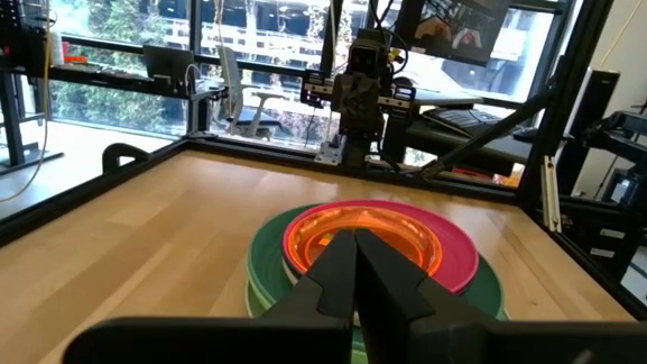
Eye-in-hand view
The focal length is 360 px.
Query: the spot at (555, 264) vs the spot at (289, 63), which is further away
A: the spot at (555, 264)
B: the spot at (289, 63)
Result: B
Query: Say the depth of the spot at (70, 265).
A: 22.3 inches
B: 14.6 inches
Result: B
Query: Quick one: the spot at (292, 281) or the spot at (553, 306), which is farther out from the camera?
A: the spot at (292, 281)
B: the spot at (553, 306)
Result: B
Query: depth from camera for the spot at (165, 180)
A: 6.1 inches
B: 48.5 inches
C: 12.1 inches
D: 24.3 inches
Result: D
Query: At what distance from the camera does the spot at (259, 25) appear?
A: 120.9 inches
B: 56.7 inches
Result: A
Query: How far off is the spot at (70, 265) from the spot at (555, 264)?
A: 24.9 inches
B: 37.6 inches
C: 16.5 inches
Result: A
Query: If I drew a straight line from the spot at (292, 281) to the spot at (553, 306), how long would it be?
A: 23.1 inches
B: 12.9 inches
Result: B
